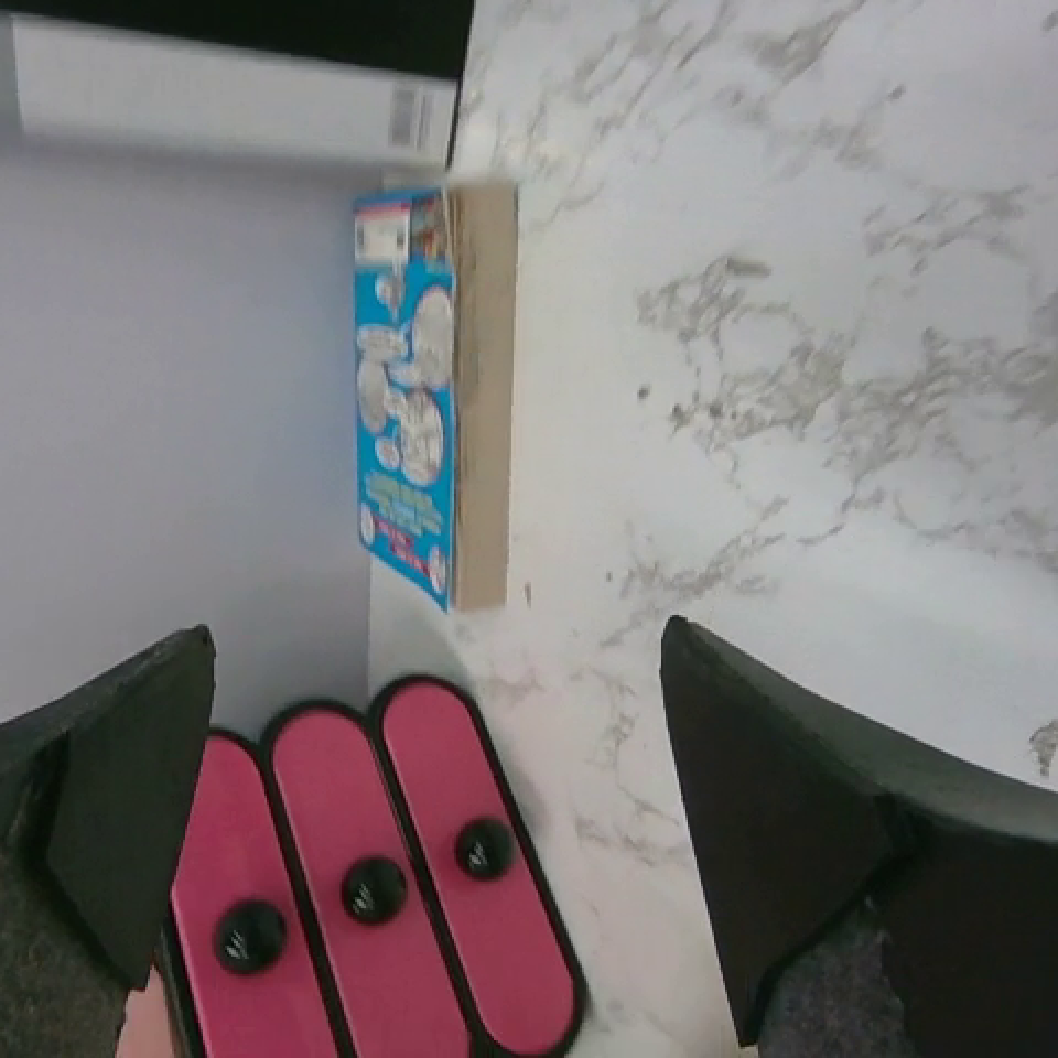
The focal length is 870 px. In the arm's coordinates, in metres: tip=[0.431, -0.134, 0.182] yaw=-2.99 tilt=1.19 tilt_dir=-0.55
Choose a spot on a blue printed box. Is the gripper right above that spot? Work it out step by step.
Blue printed box: pixel (435, 247)
Going straight down, the gripper lands at: (996, 532)
Error right in the picture ≈ -0.243 m
Error up in the picture ≈ 0.087 m
Picture right, in the arm's axes = (cos(yaw), sin(yaw)) = (cos(-2.99), sin(-2.99)) = (-0.989, -0.151)
Picture up, in the arm's axes = (-sin(yaw), cos(yaw)) = (0.151, -0.989)
Move = error right × picture right + error up × picture up = -0.243 × (-0.989, -0.151) + 0.087 × (0.151, -0.989) = (0.253, -0.049) m
New position = tip + move = (0.431, -0.134) + (0.253, -0.049) = (0.684, -0.183) m
Distance to move = √(0.253² + (-0.049)²) = 0.258 m
Lined up (within 0.02 m)? 0.258 ≥ 0.02, so no
